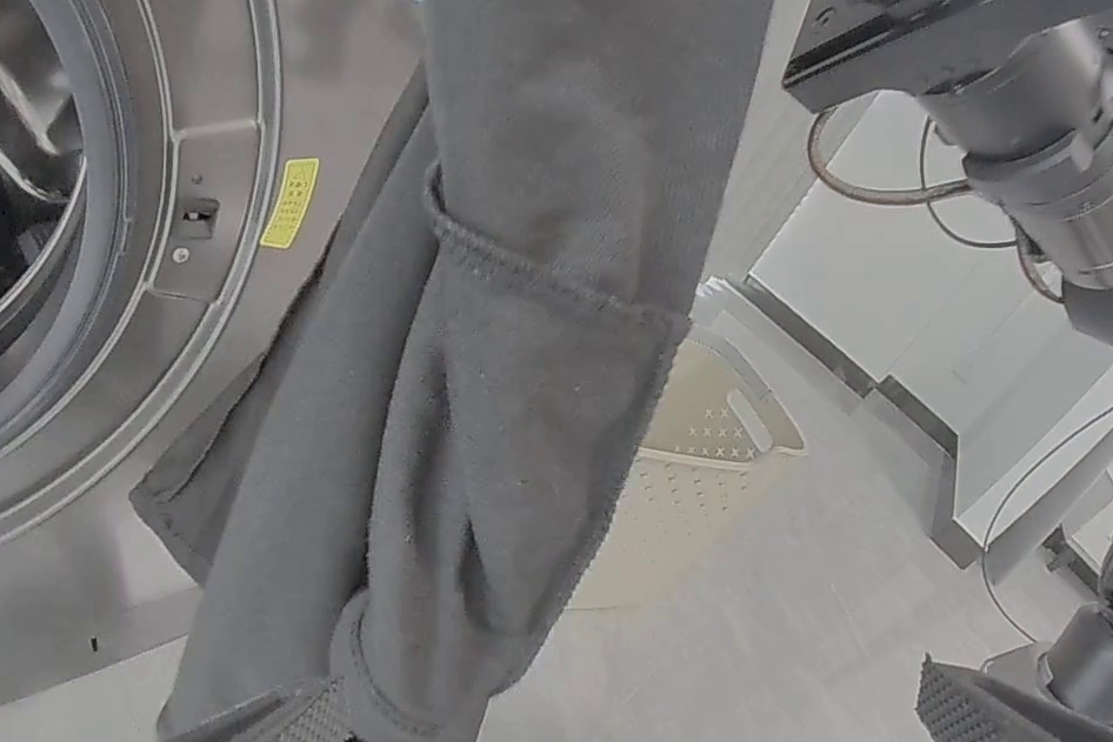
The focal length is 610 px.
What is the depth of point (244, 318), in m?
0.320
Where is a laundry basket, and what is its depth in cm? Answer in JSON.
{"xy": [694, 497], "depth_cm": 70.5}
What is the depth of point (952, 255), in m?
2.195
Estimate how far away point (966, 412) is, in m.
2.387
